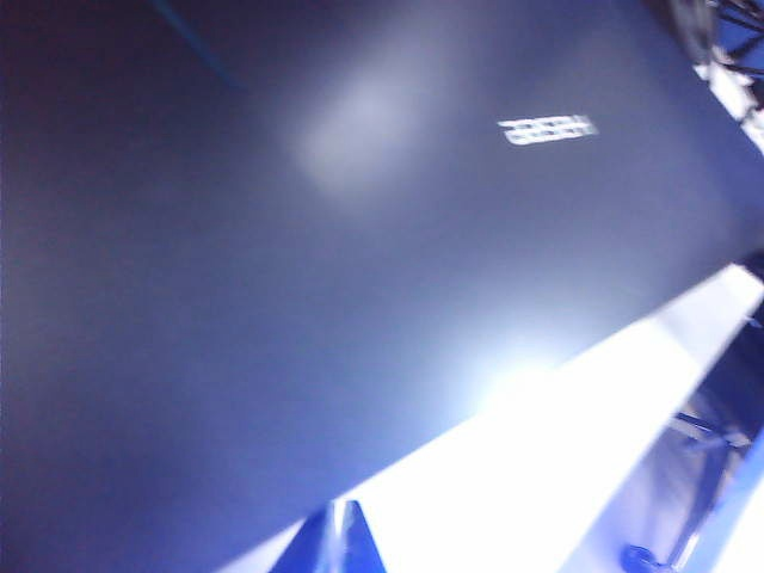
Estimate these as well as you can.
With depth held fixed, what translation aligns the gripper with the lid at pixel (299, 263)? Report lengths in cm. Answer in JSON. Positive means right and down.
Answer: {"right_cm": -1.1, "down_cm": -2.8}
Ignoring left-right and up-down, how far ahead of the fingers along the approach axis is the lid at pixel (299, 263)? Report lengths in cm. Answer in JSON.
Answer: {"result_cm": 3.8}
